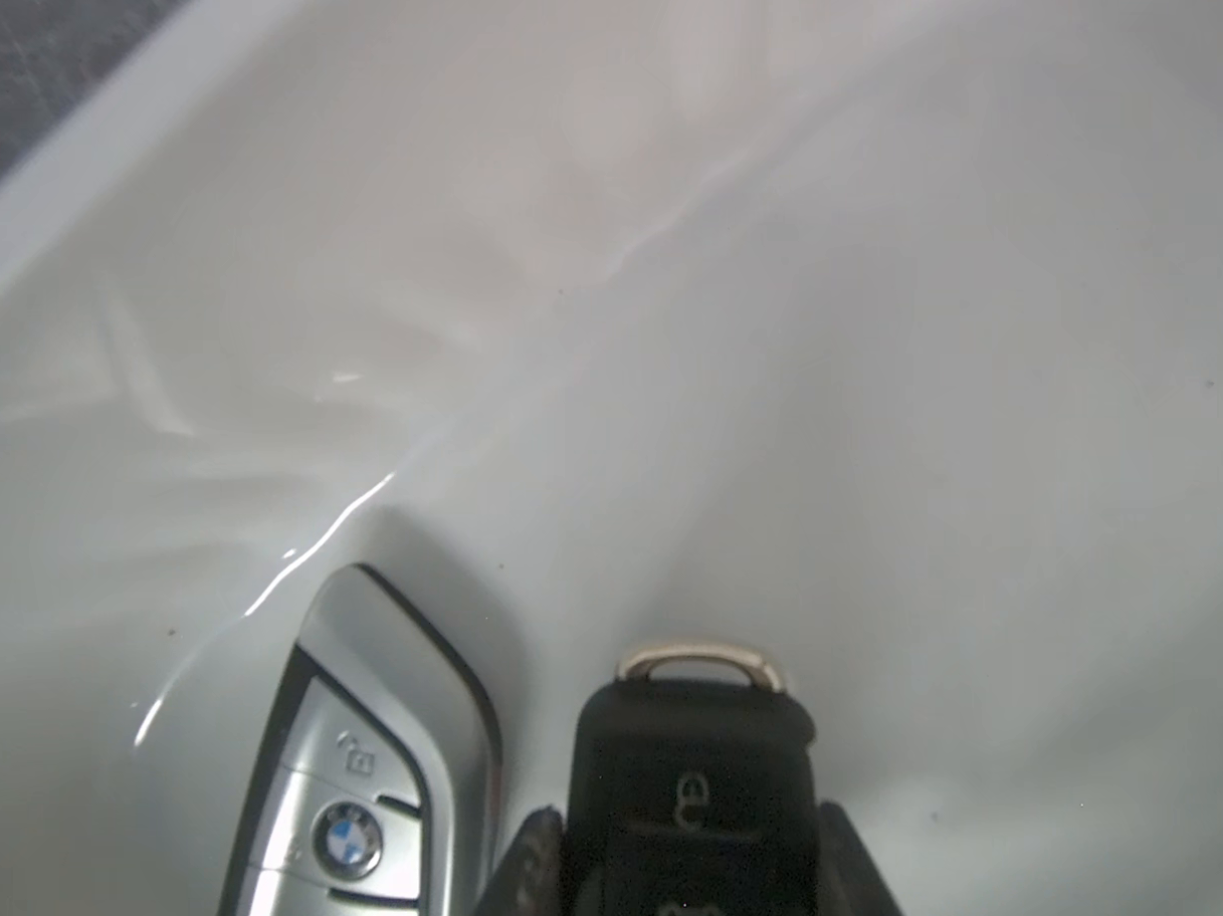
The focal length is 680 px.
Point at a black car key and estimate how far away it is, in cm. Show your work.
Location: (676, 737)
Opposite edges: (563, 843), (817, 843)
Apparent span = 817 - 563 = 254 px
True span ≈ 3.1 cm
Depth = focal length * true span / apparent span = 680 * 3.1 / 254 = 8.3 cm
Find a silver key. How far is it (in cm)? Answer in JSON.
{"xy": [354, 811], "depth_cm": 10.4}
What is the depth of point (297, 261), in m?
0.116
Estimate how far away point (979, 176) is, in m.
0.110
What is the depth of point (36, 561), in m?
0.119
